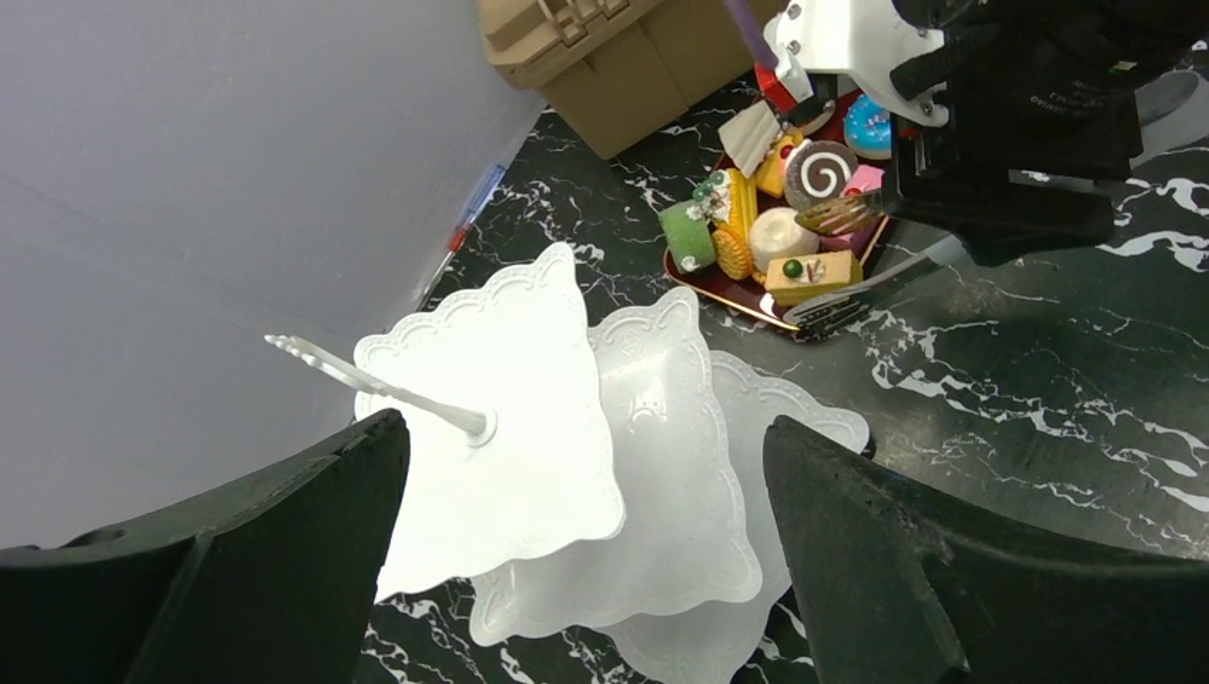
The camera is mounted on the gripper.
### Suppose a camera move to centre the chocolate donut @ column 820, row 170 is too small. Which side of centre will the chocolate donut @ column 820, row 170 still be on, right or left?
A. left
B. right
B.

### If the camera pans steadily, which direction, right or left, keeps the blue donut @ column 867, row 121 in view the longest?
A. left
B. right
B.

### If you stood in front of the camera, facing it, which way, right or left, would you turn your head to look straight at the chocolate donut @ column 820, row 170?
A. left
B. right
A.

